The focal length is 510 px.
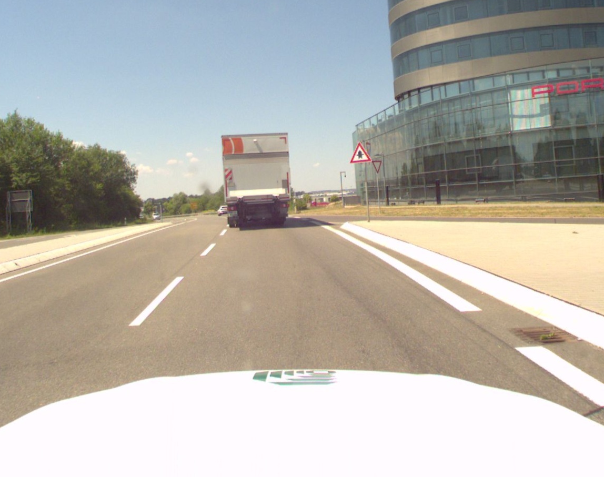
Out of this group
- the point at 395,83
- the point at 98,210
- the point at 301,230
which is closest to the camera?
the point at 301,230

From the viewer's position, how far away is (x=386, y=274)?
8.43 metres

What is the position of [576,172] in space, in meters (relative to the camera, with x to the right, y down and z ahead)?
(18.35, -4.50, 34.43)

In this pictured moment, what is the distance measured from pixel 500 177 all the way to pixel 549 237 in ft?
87.3

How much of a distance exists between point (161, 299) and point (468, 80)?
114 feet

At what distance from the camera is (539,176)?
1387 inches

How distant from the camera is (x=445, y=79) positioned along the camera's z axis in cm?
4560

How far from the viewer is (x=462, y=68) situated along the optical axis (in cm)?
4479

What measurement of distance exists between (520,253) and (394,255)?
92.0 inches

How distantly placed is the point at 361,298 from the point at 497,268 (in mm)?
2284

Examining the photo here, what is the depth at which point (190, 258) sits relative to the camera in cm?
1181

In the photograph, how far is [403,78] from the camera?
48.6 metres

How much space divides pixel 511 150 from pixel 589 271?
31070mm

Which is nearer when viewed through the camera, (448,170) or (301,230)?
(301,230)

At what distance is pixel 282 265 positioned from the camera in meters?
9.75

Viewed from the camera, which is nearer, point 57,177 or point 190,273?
point 190,273

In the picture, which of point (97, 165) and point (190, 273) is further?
point (97, 165)

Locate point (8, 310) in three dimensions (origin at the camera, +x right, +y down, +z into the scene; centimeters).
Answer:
(-396, 93, 693)

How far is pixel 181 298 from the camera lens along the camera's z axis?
284 inches

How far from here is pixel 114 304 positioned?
23.2ft

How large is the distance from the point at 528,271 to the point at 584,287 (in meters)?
1.21

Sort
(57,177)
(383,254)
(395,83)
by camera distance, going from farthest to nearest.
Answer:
(57,177), (395,83), (383,254)

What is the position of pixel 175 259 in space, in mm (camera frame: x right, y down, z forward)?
(-2913, 433, 11800)
